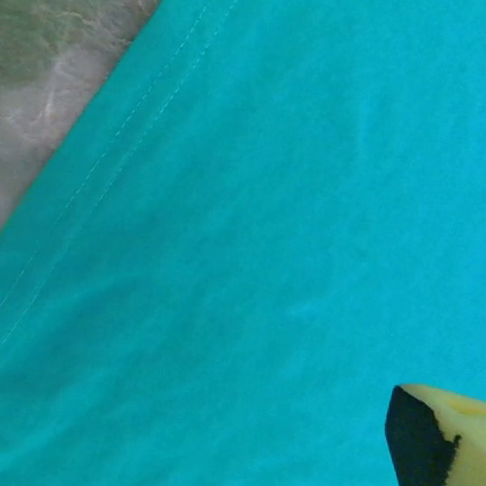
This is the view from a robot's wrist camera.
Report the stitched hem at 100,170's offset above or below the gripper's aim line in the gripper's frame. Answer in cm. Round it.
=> 3 cm up
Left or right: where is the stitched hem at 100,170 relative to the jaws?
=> Left
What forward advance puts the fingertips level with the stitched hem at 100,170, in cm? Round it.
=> 6 cm
